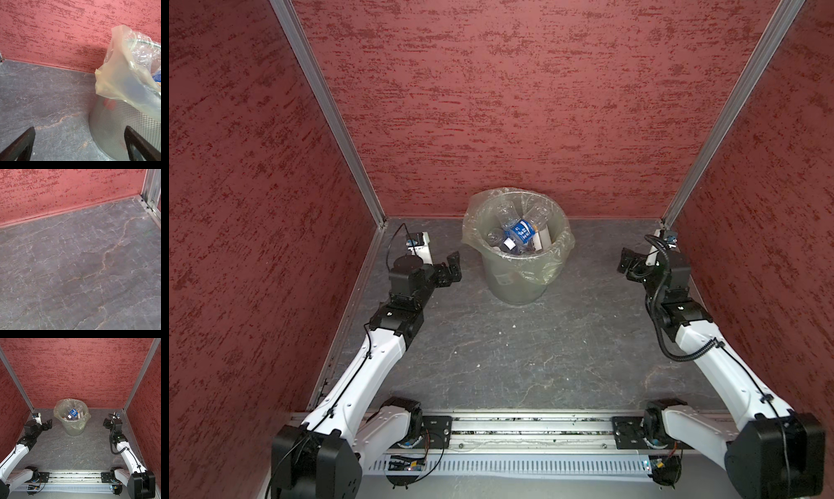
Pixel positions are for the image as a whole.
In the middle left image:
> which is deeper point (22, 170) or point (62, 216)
Point (62, 216).
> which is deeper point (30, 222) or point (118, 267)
Point (30, 222).
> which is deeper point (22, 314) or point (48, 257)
Point (48, 257).
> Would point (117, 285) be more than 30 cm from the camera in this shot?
Yes.
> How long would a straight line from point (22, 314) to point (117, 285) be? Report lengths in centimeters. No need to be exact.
18 cm.
